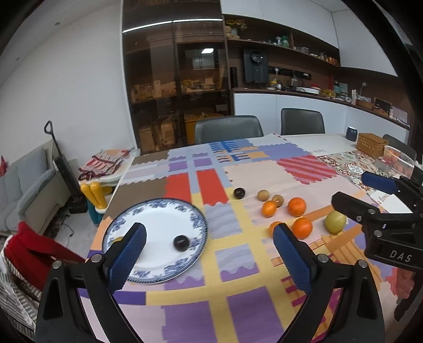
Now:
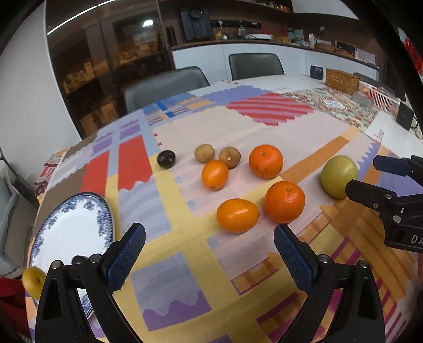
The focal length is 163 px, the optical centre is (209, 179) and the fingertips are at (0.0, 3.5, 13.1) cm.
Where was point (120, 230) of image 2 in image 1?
[208, 227]
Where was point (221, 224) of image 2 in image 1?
[271, 232]
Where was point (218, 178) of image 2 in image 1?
[271, 211]
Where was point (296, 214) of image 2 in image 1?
[306, 235]
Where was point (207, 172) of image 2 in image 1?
[267, 206]
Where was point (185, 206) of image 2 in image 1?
[250, 222]
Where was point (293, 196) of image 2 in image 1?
[306, 225]
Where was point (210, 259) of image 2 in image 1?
[262, 248]
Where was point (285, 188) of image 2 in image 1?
[303, 220]
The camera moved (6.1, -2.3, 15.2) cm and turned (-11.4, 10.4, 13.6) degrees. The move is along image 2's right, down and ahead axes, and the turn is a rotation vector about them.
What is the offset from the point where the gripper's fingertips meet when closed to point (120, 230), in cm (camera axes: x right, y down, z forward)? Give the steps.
Match in image 1: (208, 227)
Lens distortion: too large to triangulate
Estimated depth ~ 16.6 cm
Right of the camera ~ -10.6 cm
Down from the camera ~ 6.1 cm
Offset = (right, down, depth) - fingertips = (-10.6, 6.1, 16.6) - (0.0, 3.5, 13.1) = (-10.6, 2.6, 3.5) cm
Between the fingers? no
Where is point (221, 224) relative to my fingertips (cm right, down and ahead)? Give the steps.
Match in image 1: (271, 232)
Lens distortion: too large to triangulate
Estimated depth ~ 13.7 cm
Right of the camera = (x - centre x) * depth / focal length = (221 - 209) * 13.7 / 163 = 1.0 cm
Down from the camera = (y - centre y) * depth / focal length = (224 - 179) * 13.7 / 163 = 3.8 cm
Offset = (right, down, depth) - fingertips = (1.0, 3.8, 13.7) - (0.0, 3.5, 13.1) = (1.0, 0.3, 0.6) cm
Between the fingers? yes
